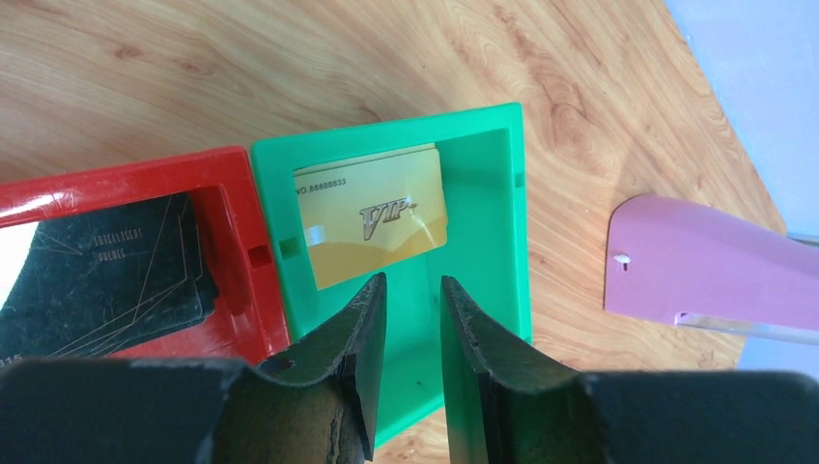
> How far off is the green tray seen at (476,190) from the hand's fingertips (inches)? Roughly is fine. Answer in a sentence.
The gap from the gripper tips to the green tray seen at (476,190) is around 3 inches.
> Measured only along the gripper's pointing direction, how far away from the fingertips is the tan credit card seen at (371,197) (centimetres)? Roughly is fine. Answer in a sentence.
Looking down the gripper's axis, the fingertips are behind the tan credit card seen at (371,197) by 6 centimetres.
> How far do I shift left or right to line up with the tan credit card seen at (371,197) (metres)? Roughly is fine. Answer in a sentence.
With respect to the gripper tips, the lateral displacement of the tan credit card seen at (371,197) is 0.02 metres left.
